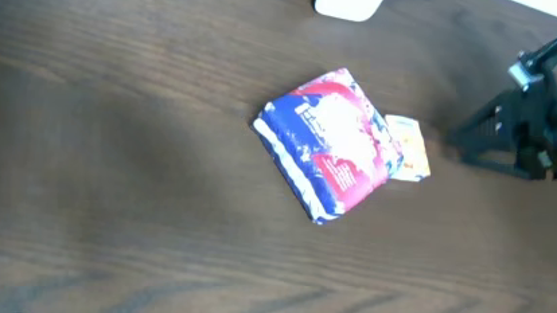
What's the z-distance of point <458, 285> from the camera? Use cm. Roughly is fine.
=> 52cm.
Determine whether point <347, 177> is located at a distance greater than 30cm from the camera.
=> Yes.
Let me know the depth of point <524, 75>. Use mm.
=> 488mm.
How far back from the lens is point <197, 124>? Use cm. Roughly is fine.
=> 46cm.
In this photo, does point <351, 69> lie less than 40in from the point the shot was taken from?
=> Yes.
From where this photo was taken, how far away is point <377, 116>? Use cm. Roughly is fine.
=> 50cm.
